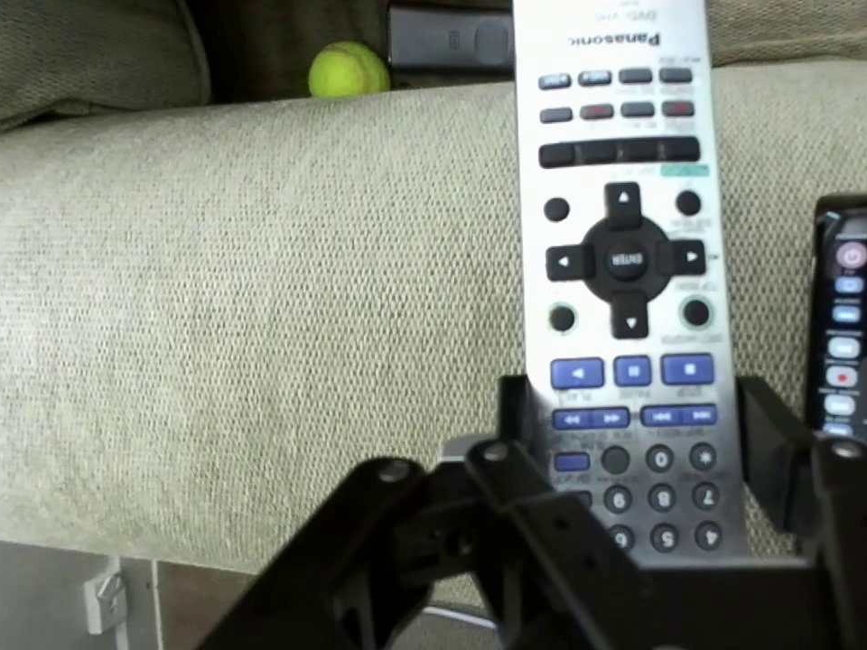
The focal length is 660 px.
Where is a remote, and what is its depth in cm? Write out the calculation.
Pixel: (622, 249)
Endpoints: (523, 289), (725, 273)
Size in pixels = sqrt((725 - 523)^2 + (289 - 273)^2) = 203 px
Actual size ≈ 5.2 cm
Depth = focal length * actual size / size in pixels = 660 * 5.2 / 203 = 16.9 cm
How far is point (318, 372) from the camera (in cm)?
28.8
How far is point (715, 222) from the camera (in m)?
0.17
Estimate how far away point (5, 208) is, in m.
0.35
